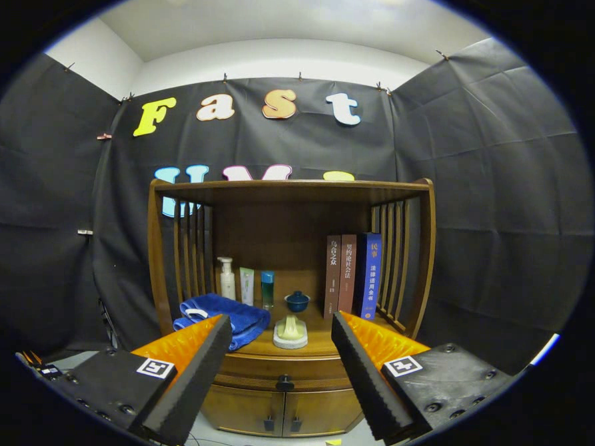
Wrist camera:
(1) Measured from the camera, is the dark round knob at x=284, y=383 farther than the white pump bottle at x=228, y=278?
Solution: no
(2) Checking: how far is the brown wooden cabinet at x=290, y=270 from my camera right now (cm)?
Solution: about 70.9cm
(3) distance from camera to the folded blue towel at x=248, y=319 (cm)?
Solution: about 42.9cm
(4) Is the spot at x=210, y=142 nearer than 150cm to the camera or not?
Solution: yes
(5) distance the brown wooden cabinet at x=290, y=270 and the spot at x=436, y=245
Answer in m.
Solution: about 0.698m
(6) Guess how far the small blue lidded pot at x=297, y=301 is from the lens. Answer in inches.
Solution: about 22.9in
